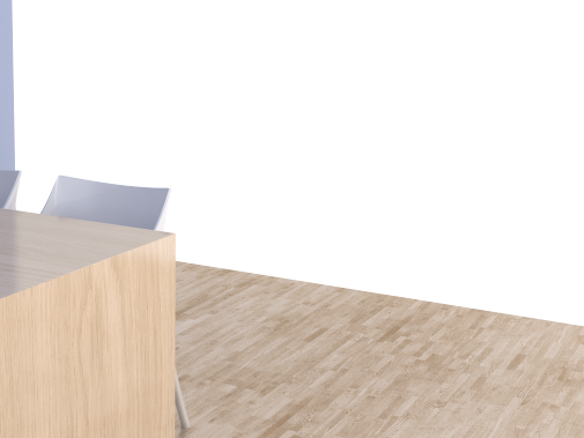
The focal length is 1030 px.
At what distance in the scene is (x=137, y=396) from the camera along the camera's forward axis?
2799 millimetres

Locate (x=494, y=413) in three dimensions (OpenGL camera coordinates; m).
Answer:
(0.67, -0.65, -3.59)

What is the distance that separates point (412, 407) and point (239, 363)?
698mm

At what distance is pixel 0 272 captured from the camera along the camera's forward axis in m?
2.44

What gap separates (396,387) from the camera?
377 cm

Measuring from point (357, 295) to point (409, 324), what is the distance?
1.46 ft

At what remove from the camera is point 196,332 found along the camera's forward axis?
14.0 feet

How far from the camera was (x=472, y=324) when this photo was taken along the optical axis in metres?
4.52

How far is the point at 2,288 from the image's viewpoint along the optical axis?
2.31 m

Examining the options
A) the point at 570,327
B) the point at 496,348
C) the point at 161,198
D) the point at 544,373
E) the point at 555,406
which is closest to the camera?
the point at 161,198

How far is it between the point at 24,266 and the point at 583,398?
2.15 meters

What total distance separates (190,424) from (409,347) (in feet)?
3.79

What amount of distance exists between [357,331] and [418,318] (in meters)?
0.34

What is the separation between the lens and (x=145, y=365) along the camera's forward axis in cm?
282

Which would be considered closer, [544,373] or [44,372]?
[44,372]

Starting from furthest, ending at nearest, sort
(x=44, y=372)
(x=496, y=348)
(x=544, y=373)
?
(x=496, y=348), (x=544, y=373), (x=44, y=372)

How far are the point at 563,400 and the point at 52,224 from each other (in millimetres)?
1903

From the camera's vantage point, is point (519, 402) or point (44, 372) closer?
point (44, 372)

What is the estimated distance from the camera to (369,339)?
4.28 m

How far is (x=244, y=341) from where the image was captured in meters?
4.19

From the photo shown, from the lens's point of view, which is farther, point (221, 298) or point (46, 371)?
point (221, 298)

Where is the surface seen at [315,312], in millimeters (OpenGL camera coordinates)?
(98, -410, -4598)

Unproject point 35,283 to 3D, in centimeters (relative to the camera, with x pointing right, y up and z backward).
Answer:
(-59, -15, -235)
